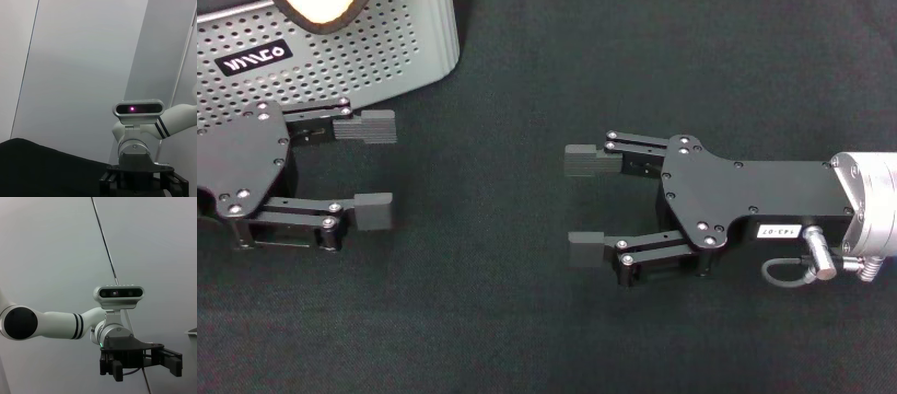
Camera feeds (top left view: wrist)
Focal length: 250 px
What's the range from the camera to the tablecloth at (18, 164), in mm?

738 millimeters

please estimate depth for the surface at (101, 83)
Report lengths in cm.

92.0 centimeters

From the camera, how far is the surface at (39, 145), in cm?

93.6 centimeters

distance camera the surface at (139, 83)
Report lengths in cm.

156.4 centimeters

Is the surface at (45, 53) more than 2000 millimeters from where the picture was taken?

no

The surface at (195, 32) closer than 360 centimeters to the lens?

yes

